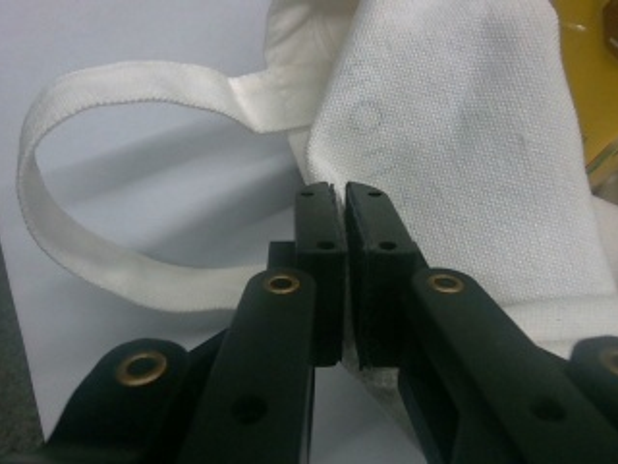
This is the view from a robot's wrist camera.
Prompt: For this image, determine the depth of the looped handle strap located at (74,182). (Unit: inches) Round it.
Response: 7 in

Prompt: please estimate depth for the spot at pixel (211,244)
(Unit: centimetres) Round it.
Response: 18 cm

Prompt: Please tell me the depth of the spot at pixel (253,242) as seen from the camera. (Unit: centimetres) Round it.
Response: 18 cm

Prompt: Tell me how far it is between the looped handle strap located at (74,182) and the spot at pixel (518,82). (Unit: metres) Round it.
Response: 0.18 m

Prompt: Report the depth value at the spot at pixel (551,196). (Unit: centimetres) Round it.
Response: 11 cm

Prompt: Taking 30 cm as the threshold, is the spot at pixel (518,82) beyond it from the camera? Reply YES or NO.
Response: NO

